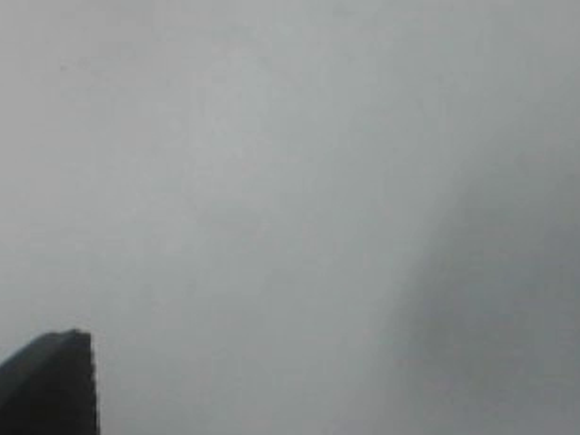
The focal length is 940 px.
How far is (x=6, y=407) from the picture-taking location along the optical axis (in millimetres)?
99

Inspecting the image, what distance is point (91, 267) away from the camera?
0.264m

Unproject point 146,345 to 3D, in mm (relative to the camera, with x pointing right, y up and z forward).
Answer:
(-39, -35, 264)

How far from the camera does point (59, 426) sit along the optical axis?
0.111m

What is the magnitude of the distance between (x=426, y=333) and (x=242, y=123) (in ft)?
0.243

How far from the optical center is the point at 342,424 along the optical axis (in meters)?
0.256

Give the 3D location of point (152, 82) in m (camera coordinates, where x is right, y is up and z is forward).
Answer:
(-0.037, 0.037, 0.257)

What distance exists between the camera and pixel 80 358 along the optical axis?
0.117 metres

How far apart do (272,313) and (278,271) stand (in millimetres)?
11

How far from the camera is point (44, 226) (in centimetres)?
26.6

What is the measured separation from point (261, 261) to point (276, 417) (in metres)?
0.042

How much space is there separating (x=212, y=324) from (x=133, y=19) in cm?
8.5

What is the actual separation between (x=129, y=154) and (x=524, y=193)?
0.349ft

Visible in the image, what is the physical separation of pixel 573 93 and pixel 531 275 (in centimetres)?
4.8

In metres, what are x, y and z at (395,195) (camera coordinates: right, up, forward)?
(0.028, 0.006, 0.248)

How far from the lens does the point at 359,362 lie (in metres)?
0.253

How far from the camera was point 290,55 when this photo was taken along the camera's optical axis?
25.0 centimetres

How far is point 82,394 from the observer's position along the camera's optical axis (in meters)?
0.119
